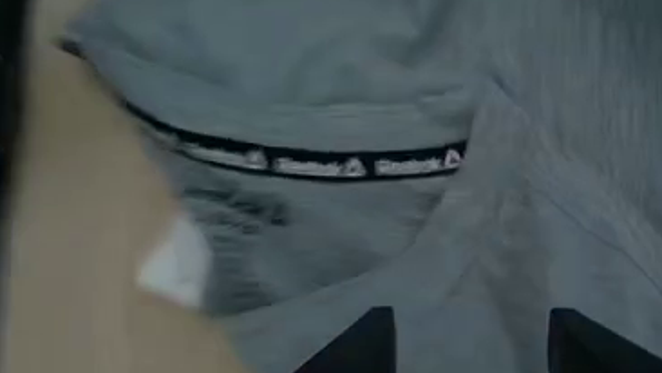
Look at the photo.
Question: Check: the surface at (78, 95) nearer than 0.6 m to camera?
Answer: yes

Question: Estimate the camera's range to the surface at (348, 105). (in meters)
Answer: about 0.22 m

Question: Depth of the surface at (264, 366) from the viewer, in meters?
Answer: about 0.19 m

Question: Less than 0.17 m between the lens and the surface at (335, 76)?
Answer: no

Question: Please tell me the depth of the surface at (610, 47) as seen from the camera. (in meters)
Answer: about 0.19 m

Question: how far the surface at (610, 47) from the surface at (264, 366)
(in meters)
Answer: about 0.16 m

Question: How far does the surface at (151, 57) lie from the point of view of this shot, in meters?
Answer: about 0.25 m

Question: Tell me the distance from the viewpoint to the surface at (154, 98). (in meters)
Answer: about 0.23 m

